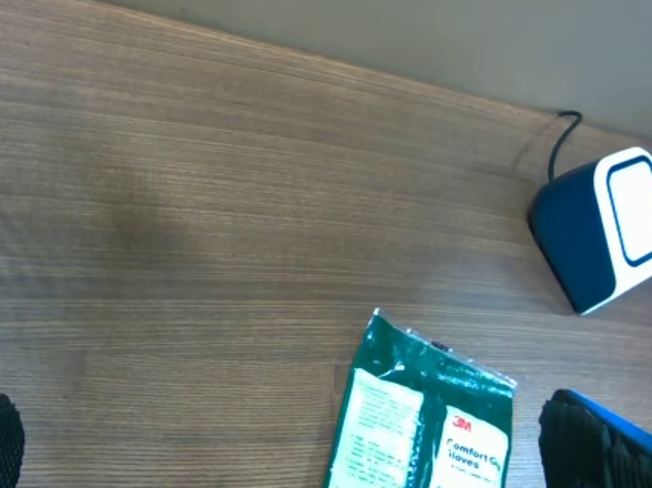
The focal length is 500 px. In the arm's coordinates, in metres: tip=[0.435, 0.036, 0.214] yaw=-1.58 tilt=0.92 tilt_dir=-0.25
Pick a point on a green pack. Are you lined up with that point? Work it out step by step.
Green pack: pixel (419, 461)
Where the gripper would land if lowered straight down: (161, 452)
Error right in the image ≈ 0.169 m
Error up in the image ≈ -0.002 m
Image right, in the arm's axes = (cos(yaw), sin(yaw)) = (cos(-1.58), sin(-1.58)) = (-0.009, -1.000)
Image up, in the arm's axes = (-sin(yaw), cos(yaw)) = (1.000, -0.009)
Move = error right × image right + error up × image up = 0.169 × (-0.009, -1.000) + (-0.002) × (1.000, -0.009) = (-0.004, -0.169) m
Target = tip + move = (0.435, 0.036) + (-0.004, -0.169) = (0.431, -0.133) m
Length of the move = √((-0.004)² + (-0.169)²) = 0.169 m
Lined up (within 0.02 m)? 0.169 ≥ 0.02, so no
